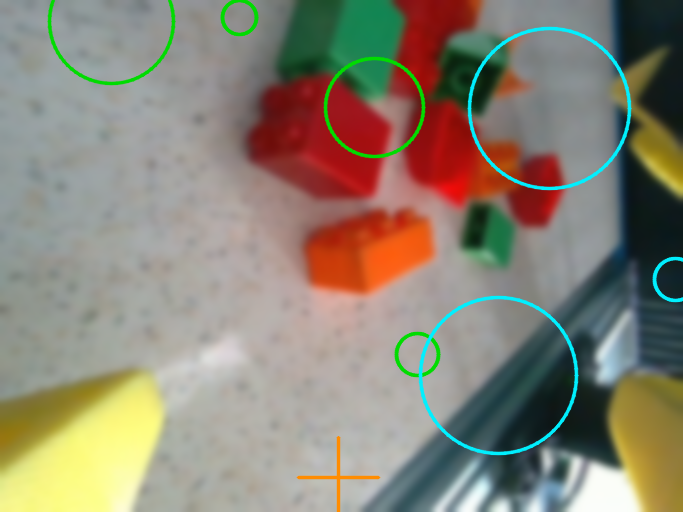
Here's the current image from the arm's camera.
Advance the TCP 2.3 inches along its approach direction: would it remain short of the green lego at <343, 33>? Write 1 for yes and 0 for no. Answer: 1
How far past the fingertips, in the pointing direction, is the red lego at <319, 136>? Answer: 3.3 inches
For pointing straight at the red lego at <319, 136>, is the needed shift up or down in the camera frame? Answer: up
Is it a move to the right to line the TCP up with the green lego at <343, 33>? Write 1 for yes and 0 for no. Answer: 0
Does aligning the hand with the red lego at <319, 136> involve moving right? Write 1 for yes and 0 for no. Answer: 0
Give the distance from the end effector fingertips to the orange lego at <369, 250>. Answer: 3.4 inches
